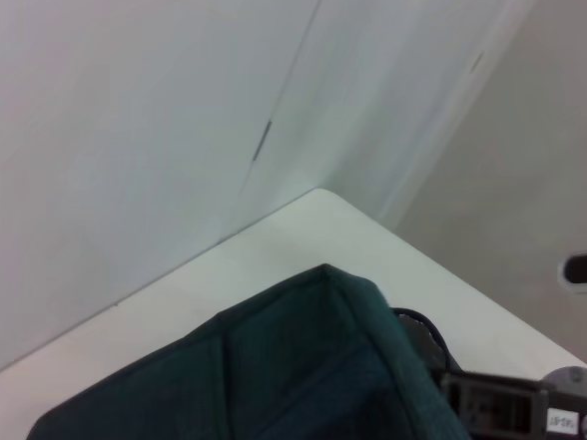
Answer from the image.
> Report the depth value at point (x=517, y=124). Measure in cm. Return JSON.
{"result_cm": 150.9}
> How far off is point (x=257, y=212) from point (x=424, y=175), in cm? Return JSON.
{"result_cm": 102.8}
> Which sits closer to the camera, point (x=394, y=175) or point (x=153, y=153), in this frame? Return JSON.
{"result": "point (x=153, y=153)"}
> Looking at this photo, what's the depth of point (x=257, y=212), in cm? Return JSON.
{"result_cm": 66.0}
